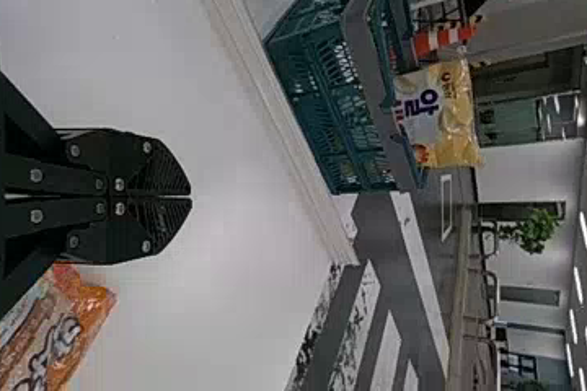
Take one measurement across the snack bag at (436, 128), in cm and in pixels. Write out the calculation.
Real size ≈ 16.5 cm
Edges: (428, 68), (442, 166)
Size in pixels = √((442 − 428)² + (166 − 68)²) = 99 px
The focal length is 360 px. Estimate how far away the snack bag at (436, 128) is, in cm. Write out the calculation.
Depth = focal length × real size ÷ size in pixels = 360 × 16.5 ÷ 99 = 60.0 cm
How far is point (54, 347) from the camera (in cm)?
23.6
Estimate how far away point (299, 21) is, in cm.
49.0
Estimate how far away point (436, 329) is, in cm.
509.7
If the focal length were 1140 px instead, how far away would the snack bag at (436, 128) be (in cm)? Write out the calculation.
Depth = focal length × real size ÷ size in pixels = 1140 × 16.5 ÷ 99 = 190.0 cm
